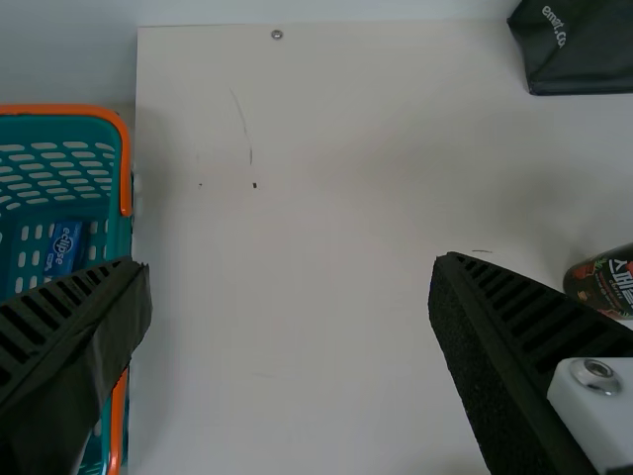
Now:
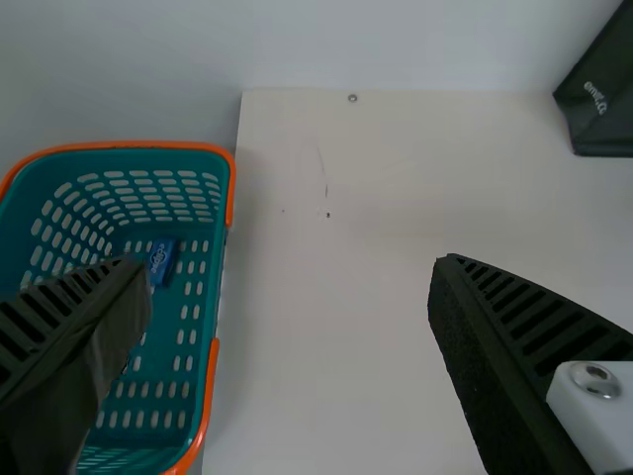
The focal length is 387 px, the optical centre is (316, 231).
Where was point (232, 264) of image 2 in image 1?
[143, 255]
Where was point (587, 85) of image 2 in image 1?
[545, 10]
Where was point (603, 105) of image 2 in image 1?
[563, 34]
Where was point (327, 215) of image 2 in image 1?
[254, 185]
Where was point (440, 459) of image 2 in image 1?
[392, 450]
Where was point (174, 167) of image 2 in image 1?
[56, 138]
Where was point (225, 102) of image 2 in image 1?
[119, 46]
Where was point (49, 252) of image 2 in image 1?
out of view
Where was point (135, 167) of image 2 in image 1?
[5, 141]
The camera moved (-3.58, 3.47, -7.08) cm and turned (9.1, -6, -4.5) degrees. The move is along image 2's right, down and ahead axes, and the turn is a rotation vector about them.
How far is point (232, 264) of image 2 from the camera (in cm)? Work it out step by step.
Same point in image 1: (143, 255)
Lens distortion: small
Corrected for the turn = (143, 255) rotated by (-9.1, 6, 4.5) degrees = (183, 304)
Shift in x = 183 − 232 = -49 px
Pixels from centre = 183 − 316 = -133 px
Depth = (focal length × move right − pixels from centre × move ahead) / shift = (387 × (-3.58) − (-133) × (-7.08)) / (-49) = (-1385.46 − 941.64) / (-49) = -2327.1 / (-49) = 47.5 cm
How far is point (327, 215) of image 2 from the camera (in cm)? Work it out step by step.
Same point in image 1: (254, 185)
Lens distortion: small
Corrected for the turn = (254, 185) rotated by (-9.1, 6, 4.5) degrees = (297, 244)
Shift in x = 297 − 327 = -30 px
Pixels from centre = 297 − 316 = -19 px
Depth = (focal length × move right − pixels from centre × move ahead) / shift = (387 × (-3.58) − (-19) × (-7.08)) / (-30) = (-1385.46 − 134.52) / (-30) = -1519.98 / (-30) = 50.7 cm
